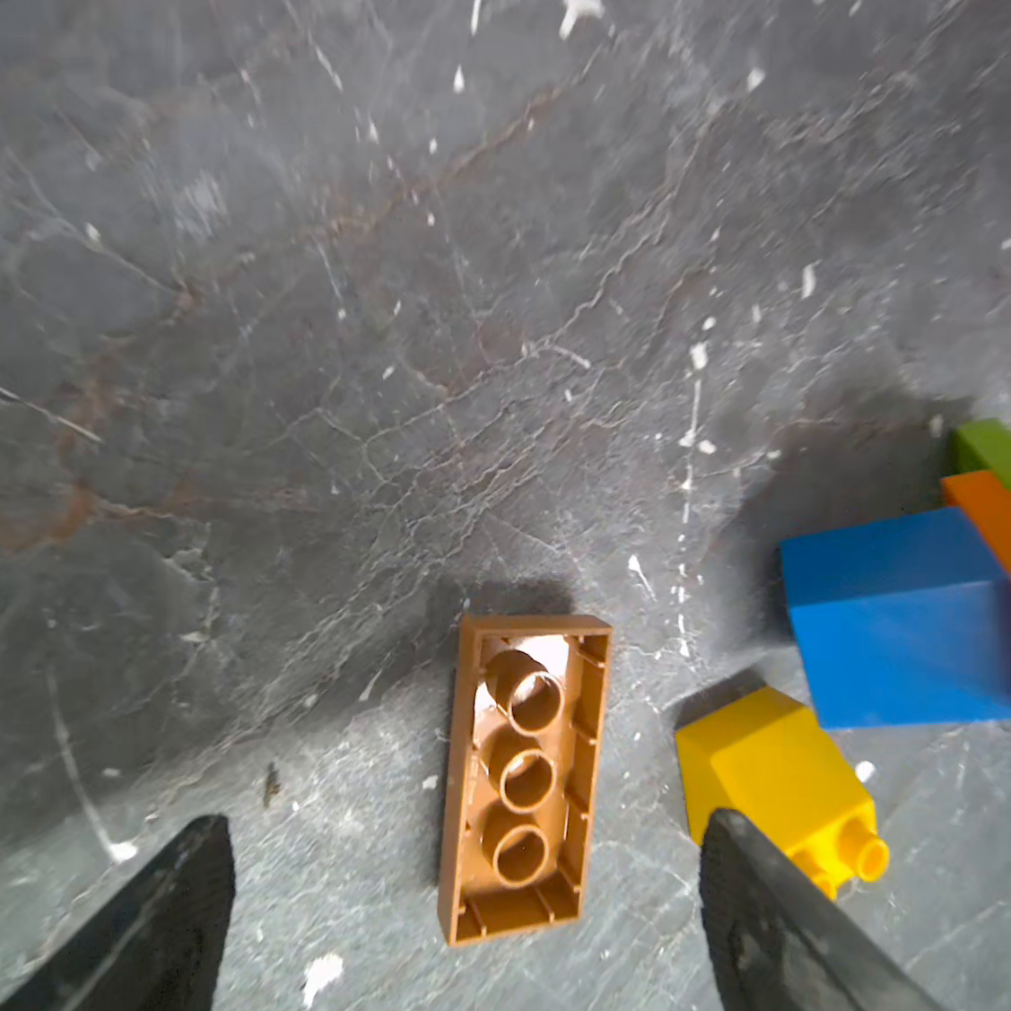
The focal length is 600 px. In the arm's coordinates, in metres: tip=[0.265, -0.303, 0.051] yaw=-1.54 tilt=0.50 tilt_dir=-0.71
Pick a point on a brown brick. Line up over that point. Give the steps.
Brown brick: pixel (524, 779)
Spot straight below the gripper: (409, 754)
Gap right in the image ~ 0.024 m
Gap up in the image ~ -0.006 m
Image right, in the arm's axes = (cos(yaw), sin(yaw)) = (cos(-1.54), sin(-1.54)) = (0.031, -1.000)
Image up, in the arm's axes = (-sin(yaw), cos(yaw)) = (1.000, 0.031)
Move = gap right * image right + gap up * image up = 0.024 * (0.031, -1.000) + (-0.006) * (1.000, 0.031) = (-0.005, -0.024) m
New position = tip + move = (0.265, -0.303) + (-0.005, -0.024) = (0.260, -0.327) m
Distance to move = sqrt((-0.005)**2 + (-0.024)**2) = 0.025 m
Lined up before moving (within 0.02 m)? 0.025 >= 0.02, so no
